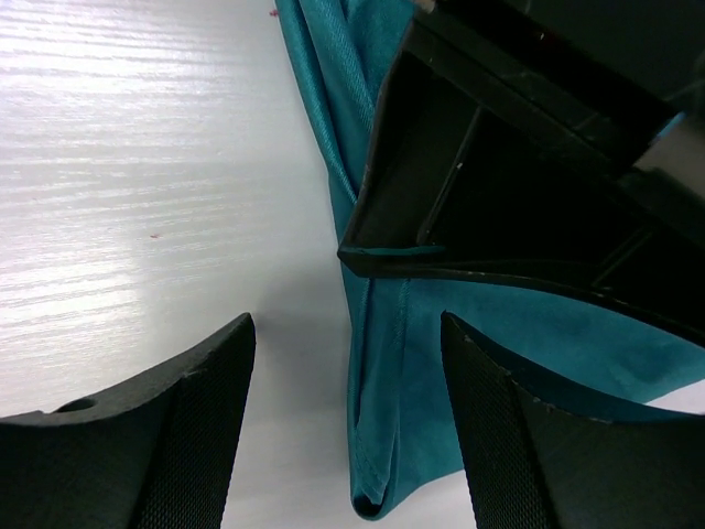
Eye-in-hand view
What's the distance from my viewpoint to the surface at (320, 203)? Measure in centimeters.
15.5 centimeters
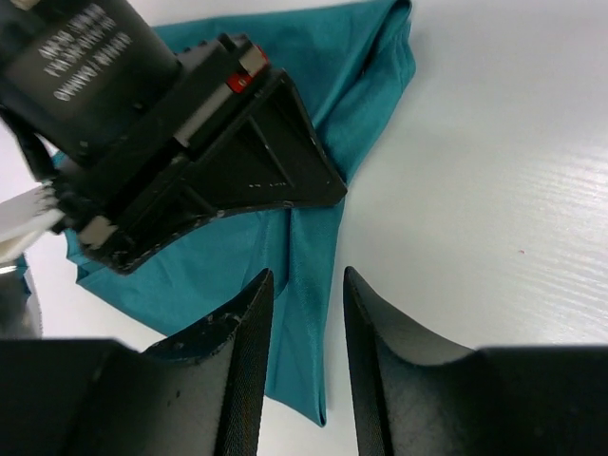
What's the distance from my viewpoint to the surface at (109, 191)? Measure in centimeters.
11.8 centimeters
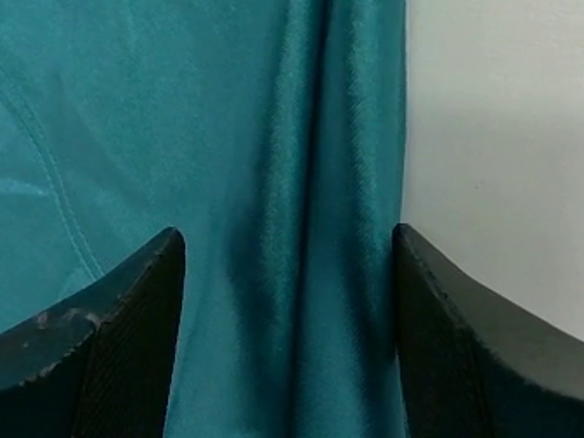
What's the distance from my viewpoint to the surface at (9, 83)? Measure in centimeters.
21.5 centimeters
